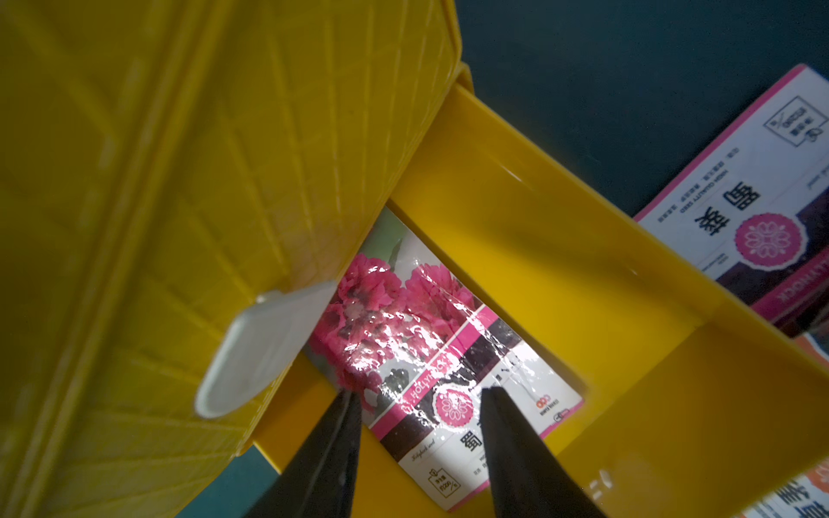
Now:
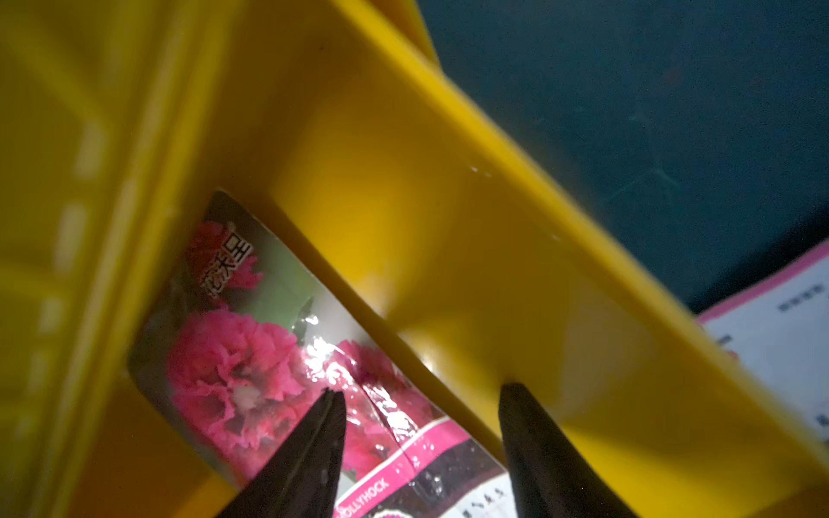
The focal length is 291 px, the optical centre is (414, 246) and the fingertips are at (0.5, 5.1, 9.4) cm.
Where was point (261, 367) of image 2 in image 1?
[365, 289]
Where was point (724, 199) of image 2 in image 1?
[624, 168]
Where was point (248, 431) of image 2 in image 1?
[353, 335]
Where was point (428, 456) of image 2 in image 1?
[472, 338]
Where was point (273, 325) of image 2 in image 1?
[376, 259]
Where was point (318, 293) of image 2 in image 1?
[406, 236]
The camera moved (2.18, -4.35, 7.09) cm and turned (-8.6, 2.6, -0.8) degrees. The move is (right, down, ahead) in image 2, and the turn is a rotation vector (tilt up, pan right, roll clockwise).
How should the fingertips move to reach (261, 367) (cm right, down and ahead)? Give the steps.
Match in image 1: (365, 289)
Lens distortion: small
Without the rotation = (365, 289) rotated by (8.6, -2.6, 0.8) degrees = (352, 244)
Shift in y = 244 − 367 = -123 px
Pixels from centre = 244 − 246 = -2 px
Depth = (focal length × move down − pixels from centre × move ahead) / shift = (291 × (-4.35) − (-2) × 7.09) / (-123) = (-1265.85 − (-14.18)) / (-123) = -1251.67 / (-123) = 10.2 cm
Right of the camera ≈ -5.4 cm
Down from the camera ≈ 4.0 cm
From the fingertips = (right, down, depth) − fingertips = (-5.4, 4.0, 10.2) − (0.5, 5.1, 9.4) = (-5.9, -1.1, 0.8) cm
Is that point where the fingertips would close? no
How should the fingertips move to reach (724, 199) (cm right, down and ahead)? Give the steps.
Match in image 1: (624, 168)
Lens distortion: small
Without the rotation = (624, 168) rotated by (8.6, -2.6, 0.8) degrees = (616, 125)
Shift in x = 616 − 724 = -108 px
Pixels from centre = 616 − 414 = 202 px
Depth = (focal length × move right − pixels from centre × move ahead) / shift = (291 × 2.18 − 202 × 7.09) / (-108) = (634.38 − 1432.18) / (-108) = -797.8 / (-108) = 7.4 cm
Right of the camera = (x − centre x) × depth / focal length = (724 − 414) × 7.4 / 291 = 7.9 cm
Down from the camera = (y − centre y) × depth / focal length = (199 − 246) × 7.4 / 291 = -1.2 cm
From the fingertips = (right, down, depth) − fingertips = (7.9, -1.2, 7.4) − (0.5, 5.1, 9.4) = (7.4, -6.3, -2.0) cm
Is that point where the fingertips would close? no
